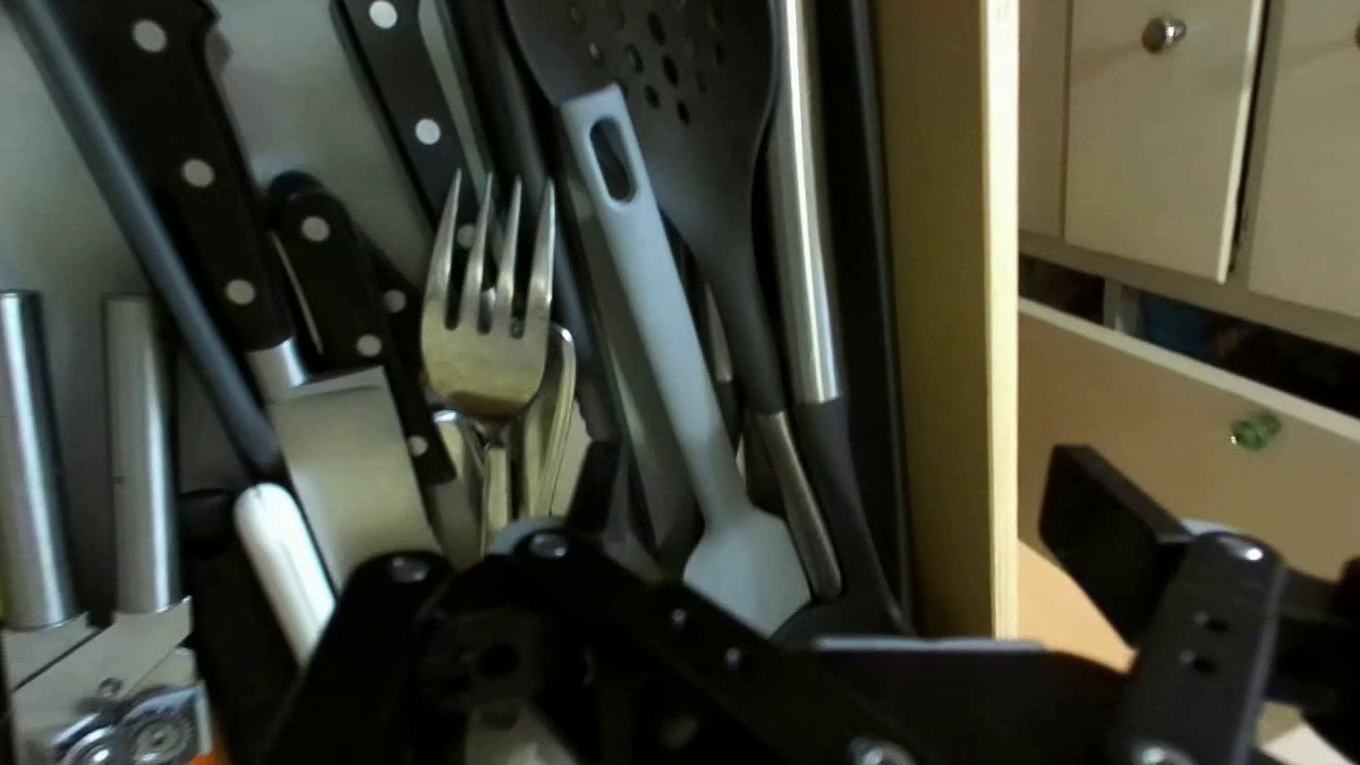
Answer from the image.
### How far into the scene is the grey handle at pixel [597, 123], counting from the camera? Use a full sentence.
The range from the camera to the grey handle at pixel [597, 123] is 0.24 m.

### Estimate depth: the dark-necked silver tube handle at pixel [139, 373]. Use a full sentence.
The distance from the camera to the dark-necked silver tube handle at pixel [139, 373] is 0.23 m.

### Along its longest axis, how long is the dark-necked silver tube handle at pixel [139, 373]? Use a full sentence.
The true length of the dark-necked silver tube handle at pixel [139, 373], not its pixel size, is 0.10 m.

### Now find how far the dinner fork at pixel [483, 354] is from the dark-necked silver tube handle at pixel [139, 373]. Use a full sentence.
In the real scene, the dark-necked silver tube handle at pixel [139, 373] and the dinner fork at pixel [483, 354] are separated by 0.10 m, point to point.

